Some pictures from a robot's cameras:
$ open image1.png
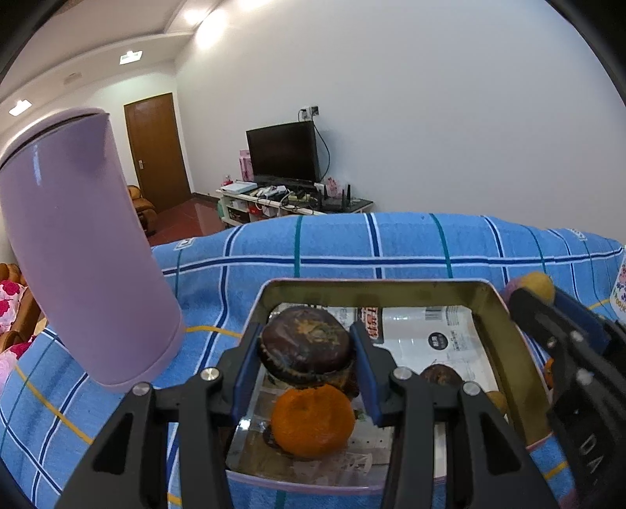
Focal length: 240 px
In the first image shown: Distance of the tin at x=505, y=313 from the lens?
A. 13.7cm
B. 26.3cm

A.

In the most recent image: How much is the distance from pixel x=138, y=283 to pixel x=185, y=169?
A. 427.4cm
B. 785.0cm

A.

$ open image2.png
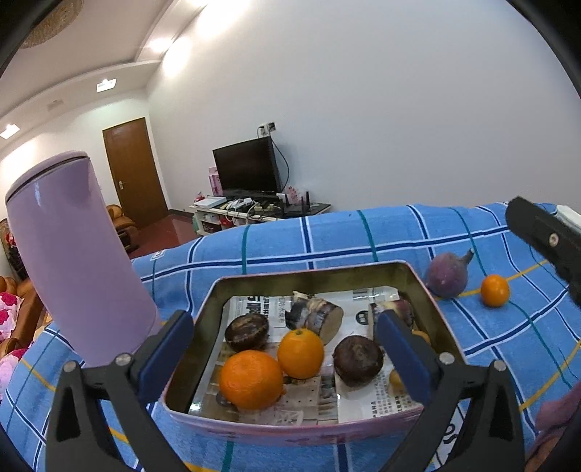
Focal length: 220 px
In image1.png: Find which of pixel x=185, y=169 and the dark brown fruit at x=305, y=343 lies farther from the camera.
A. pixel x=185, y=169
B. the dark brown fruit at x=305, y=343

A.

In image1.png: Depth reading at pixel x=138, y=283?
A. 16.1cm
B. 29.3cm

A.

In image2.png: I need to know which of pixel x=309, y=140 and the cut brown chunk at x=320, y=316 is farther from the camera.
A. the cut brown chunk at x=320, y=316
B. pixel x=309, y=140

B.

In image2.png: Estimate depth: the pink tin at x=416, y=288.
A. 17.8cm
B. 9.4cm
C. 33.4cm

A.

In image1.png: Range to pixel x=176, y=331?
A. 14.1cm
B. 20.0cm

B.

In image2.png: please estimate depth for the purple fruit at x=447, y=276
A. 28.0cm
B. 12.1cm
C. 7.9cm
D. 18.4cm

D.

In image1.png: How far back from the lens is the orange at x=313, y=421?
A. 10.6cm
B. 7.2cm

A.

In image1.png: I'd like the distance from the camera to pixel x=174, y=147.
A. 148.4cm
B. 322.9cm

B.

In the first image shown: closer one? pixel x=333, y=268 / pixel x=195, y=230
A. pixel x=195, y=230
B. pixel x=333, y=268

B.

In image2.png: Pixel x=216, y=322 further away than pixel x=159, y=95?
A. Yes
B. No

B.

